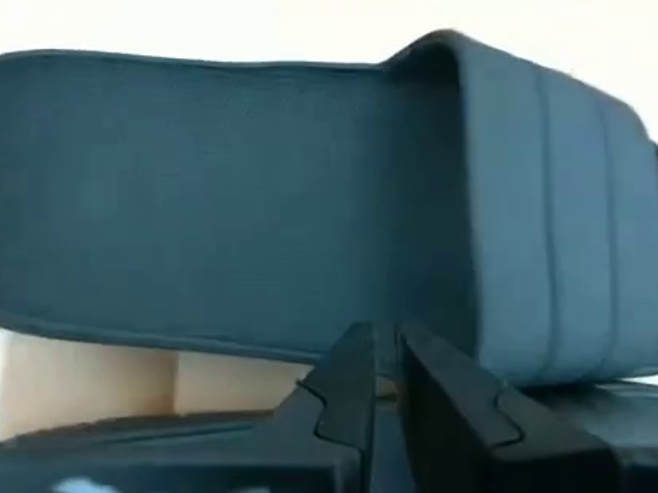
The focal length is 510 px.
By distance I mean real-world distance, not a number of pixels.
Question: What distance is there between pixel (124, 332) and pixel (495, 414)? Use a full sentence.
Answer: The vector from pixel (124, 332) to pixel (495, 414) has a length of 9.5 cm.

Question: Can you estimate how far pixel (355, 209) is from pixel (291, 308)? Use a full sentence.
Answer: The actual distance between pixel (291, 308) and pixel (355, 209) is close to 3.3 cm.

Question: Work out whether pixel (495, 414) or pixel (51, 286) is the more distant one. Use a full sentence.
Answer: Of the pair pixel (495, 414) and pixel (51, 286), the one farther out is pixel (51, 286).

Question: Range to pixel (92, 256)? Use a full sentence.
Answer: The depth of pixel (92, 256) is 12.6 cm.

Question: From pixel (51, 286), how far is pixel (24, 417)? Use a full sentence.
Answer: Going straight from pixel (51, 286) to pixel (24, 417) covers 4.8 cm.

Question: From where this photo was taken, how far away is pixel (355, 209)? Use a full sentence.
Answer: Judging by eye, pixel (355, 209) is 14.5 cm from the camera.

